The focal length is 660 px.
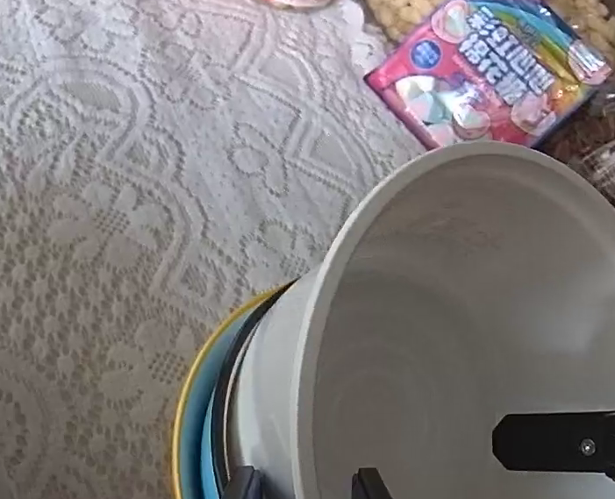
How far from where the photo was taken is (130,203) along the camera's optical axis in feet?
1.035

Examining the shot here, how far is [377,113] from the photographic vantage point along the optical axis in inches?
18.12

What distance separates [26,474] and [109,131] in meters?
0.186

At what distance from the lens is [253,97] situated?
40.6 cm

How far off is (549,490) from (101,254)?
0.215 m

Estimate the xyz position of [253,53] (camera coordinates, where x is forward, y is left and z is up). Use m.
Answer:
(0.436, 0.037, 0.135)

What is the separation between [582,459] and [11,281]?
231 millimetres

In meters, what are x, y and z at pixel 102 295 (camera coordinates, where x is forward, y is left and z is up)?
(0.280, 0.091, -0.019)

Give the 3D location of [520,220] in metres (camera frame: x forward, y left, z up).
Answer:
(0.175, -0.059, 0.009)

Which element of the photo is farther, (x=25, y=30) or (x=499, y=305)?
(x=25, y=30)

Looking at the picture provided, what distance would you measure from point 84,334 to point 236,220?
4.25 inches

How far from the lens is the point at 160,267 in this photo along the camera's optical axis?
304mm

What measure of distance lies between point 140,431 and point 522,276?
16.3 cm

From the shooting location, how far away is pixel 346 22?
1.685 feet

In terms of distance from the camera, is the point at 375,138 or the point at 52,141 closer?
the point at 52,141

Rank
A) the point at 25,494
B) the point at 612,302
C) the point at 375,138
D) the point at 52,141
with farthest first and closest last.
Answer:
the point at 375,138, the point at 52,141, the point at 25,494, the point at 612,302

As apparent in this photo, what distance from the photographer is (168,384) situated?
0.272 meters

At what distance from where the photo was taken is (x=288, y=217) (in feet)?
1.184

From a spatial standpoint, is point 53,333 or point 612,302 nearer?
point 612,302

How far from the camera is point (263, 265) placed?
0.334m

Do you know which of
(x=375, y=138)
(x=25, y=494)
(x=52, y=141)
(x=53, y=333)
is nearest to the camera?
(x=25, y=494)

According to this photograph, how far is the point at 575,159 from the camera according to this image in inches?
16.85

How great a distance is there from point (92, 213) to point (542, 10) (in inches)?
12.54
